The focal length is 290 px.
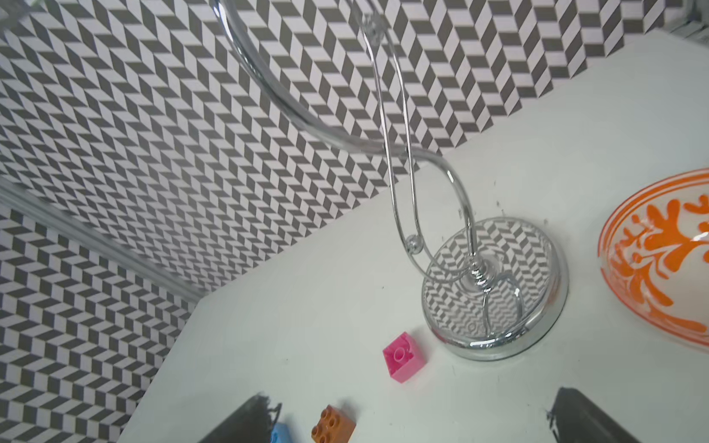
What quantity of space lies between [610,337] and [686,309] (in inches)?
1.82

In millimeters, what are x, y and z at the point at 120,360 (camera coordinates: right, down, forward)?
(-522, 297, 711)

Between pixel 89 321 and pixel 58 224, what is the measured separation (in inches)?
8.22

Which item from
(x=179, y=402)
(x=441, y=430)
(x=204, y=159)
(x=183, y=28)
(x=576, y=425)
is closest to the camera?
(x=576, y=425)

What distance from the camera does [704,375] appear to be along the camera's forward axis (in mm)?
137

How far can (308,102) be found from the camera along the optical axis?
19.75 inches

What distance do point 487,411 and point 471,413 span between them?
13 millimetres

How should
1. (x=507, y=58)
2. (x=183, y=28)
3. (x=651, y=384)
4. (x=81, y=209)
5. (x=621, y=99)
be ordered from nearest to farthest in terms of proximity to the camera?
(x=651, y=384) → (x=621, y=99) → (x=507, y=58) → (x=183, y=28) → (x=81, y=209)

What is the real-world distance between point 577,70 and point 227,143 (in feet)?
1.927

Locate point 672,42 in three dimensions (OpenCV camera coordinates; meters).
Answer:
(0.374, -0.199, 0.302)

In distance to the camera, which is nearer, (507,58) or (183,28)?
(507,58)

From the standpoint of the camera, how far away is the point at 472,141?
0.437 meters

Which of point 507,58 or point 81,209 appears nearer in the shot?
point 507,58

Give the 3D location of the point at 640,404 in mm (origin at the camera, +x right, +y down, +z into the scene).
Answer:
(176, 105, 149)

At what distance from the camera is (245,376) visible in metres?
0.435

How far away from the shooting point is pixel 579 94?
0.344m

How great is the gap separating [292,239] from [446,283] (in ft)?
1.595

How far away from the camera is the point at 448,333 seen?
0.244m

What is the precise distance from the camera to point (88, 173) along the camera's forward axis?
668 millimetres

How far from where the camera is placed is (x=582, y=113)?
32.2 cm

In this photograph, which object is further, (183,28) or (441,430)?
(183,28)

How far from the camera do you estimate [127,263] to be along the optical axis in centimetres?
79.5

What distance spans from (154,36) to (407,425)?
23.35 inches
